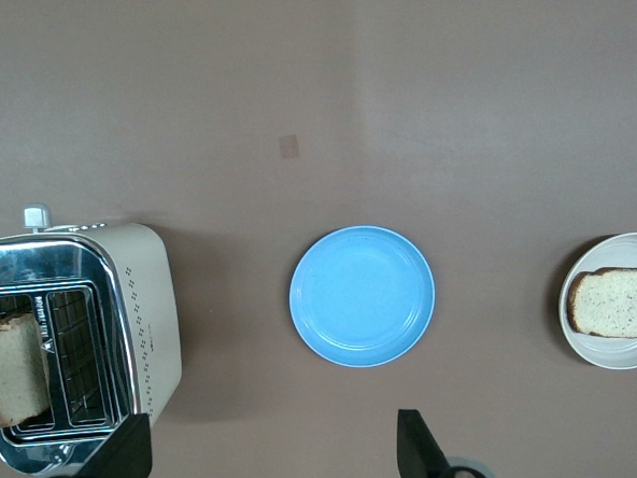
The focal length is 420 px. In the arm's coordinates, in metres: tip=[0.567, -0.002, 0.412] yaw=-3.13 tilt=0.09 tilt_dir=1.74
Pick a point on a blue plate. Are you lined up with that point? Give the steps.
Blue plate: pixel (362, 295)
Where the gripper would land: (292, 255)
Error right in the image ~ 0.096 m
Error up in the image ~ -0.057 m
Image right, in the arm's axes = (cos(yaw), sin(yaw)) = (cos(-3.13), sin(-3.13)) = (-1.000, -0.012)
Image up, in the arm's axes = (-sin(yaw), cos(yaw)) = (0.012, -1.000)
Move = error right * image right + error up * image up = 0.096 * (-1.000, -0.012) + (-0.057) * (0.012, -1.000) = (-0.097, 0.056) m
Goal = tip + move = (0.567, -0.002) + (-0.097, 0.056) = (0.470, 0.054) m
Distance to move = sqrt((-0.097)**2 + 0.056**2) = 0.112 m
Lined up (within 0.02 m)? 0.112 >= 0.02, so no
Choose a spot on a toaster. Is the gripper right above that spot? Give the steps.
Toaster: pixel (64, 334)
Where the gripper would land: (292, 255)
Error right in the image ~ -0.228 m
Error up in the image ~ -0.048 m
Image right, in the arm's axes = (cos(yaw), sin(yaw)) = (cos(-3.13), sin(-3.13)) = (-1.000, -0.012)
Image up, in the arm's axes = (-sin(yaw), cos(yaw)) = (0.012, -1.000)
Move = error right * image right + error up * image up = -0.228 * (-1.000, -0.012) + (-0.048) * (0.012, -1.000) = (0.227, 0.051) m
Goal = tip + move = (0.567, -0.002) + (0.227, 0.051) = (0.794, 0.049) m
Distance to move = sqrt(0.227**2 + 0.051**2) = 0.233 m
Lined up (within 0.02 m)? 0.233 >= 0.02, so no
